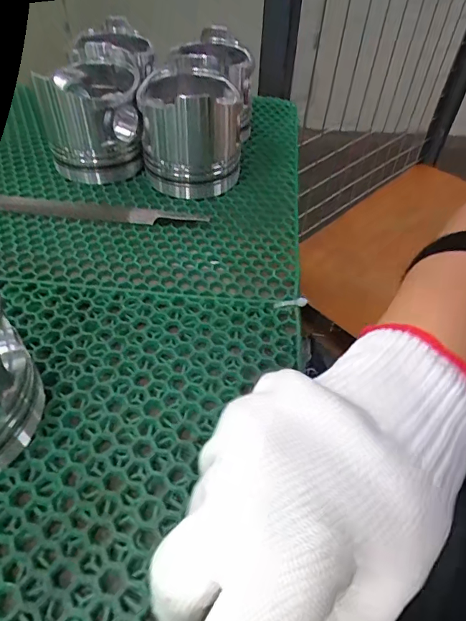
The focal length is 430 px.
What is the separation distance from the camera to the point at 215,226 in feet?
1.19

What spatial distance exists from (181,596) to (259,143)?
441 millimetres

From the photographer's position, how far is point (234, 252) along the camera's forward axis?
34.4 centimetres

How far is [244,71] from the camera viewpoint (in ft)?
1.34

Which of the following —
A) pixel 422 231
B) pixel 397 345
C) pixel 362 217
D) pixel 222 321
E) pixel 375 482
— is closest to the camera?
pixel 375 482

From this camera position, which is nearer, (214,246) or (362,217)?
(214,246)

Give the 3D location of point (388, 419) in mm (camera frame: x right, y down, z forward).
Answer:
(53, 37, 145)

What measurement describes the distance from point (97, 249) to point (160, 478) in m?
0.19

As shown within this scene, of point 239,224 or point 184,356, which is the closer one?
point 184,356

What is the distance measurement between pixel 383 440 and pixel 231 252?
22.9 centimetres

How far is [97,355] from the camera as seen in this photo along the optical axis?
0.26m

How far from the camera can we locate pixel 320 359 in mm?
482

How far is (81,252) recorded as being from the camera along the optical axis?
0.33m

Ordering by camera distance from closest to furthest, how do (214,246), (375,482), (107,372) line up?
(375,482)
(107,372)
(214,246)

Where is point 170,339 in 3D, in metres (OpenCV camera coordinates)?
(-0.040, 0.019, 0.275)

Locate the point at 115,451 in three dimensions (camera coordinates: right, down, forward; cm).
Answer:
(-6.2, 7.4, 22.4)

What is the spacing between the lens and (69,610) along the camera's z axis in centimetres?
17.8

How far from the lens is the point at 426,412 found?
15.0cm

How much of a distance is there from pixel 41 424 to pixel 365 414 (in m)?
0.17

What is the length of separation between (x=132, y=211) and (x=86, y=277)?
0.268 ft

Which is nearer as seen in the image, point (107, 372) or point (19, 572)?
point (19, 572)

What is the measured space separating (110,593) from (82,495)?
0.04 meters

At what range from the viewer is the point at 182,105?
33.6 centimetres
